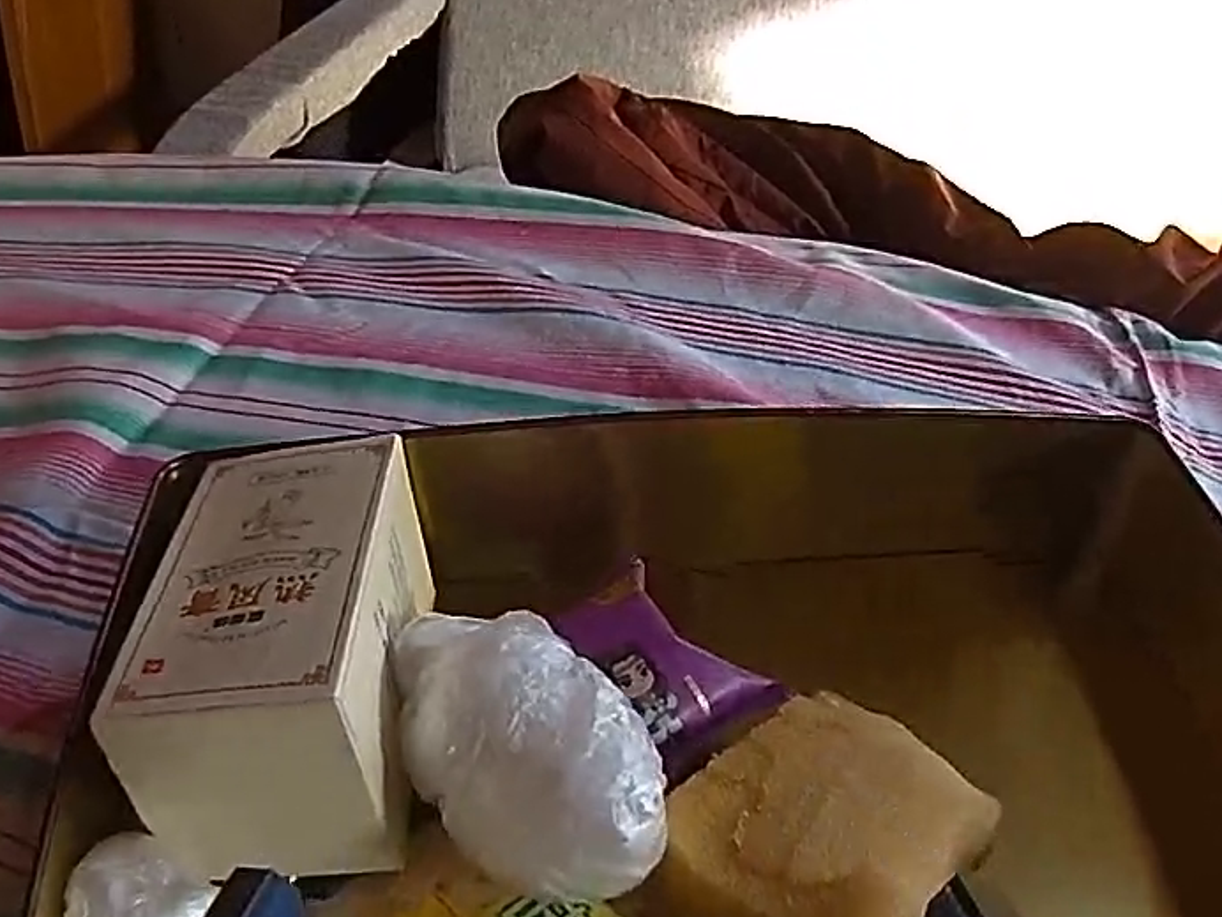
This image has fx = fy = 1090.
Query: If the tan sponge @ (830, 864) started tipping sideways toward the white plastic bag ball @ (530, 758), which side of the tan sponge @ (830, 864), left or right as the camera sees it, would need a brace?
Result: left
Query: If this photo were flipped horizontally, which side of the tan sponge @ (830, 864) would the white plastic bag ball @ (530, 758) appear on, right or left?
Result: right
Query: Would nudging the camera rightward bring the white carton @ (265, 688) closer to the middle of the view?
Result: no
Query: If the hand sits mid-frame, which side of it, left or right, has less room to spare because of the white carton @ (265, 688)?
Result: left
